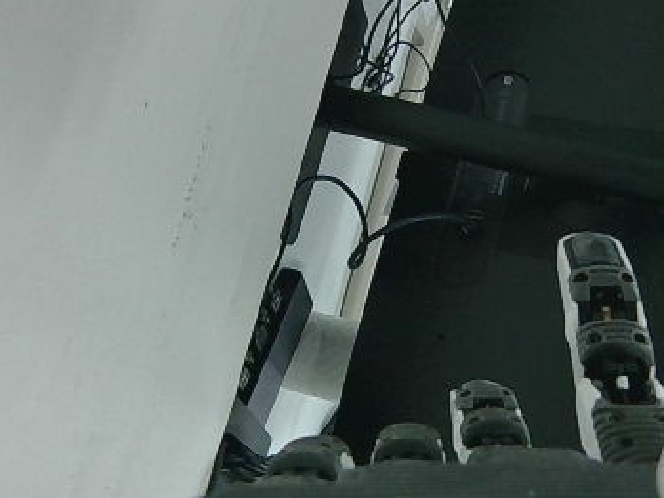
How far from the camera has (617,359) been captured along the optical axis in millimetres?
201

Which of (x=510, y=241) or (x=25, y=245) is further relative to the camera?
(x=510, y=241)

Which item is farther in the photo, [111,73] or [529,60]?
[529,60]

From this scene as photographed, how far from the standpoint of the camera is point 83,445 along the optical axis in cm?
40.0

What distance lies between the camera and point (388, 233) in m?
0.725

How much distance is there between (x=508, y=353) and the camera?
2.241ft

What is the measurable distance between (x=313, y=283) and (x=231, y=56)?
460 mm

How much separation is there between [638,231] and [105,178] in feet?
1.409

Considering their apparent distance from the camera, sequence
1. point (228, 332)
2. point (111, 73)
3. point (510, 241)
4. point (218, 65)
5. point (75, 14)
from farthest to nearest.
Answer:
point (510, 241), point (228, 332), point (218, 65), point (111, 73), point (75, 14)

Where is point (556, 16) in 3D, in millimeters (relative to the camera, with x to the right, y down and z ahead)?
(194, -202, 750)

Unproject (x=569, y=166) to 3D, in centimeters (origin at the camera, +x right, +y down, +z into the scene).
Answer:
(17.0, -5.9, 61.9)

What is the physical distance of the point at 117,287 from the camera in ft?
1.306

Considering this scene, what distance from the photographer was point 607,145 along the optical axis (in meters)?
0.693

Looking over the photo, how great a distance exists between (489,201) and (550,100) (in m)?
0.102

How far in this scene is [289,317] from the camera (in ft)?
2.624

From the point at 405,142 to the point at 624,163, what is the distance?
16.0 centimetres

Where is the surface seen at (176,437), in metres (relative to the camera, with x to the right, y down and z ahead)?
(-0.082, 0.101, 0.488)

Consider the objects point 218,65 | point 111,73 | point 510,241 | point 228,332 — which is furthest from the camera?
point 510,241

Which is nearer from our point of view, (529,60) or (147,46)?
(147,46)

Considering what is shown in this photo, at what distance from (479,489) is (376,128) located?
1.853 ft

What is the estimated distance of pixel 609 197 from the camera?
672mm

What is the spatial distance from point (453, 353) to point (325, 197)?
0.239m

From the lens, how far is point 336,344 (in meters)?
0.855
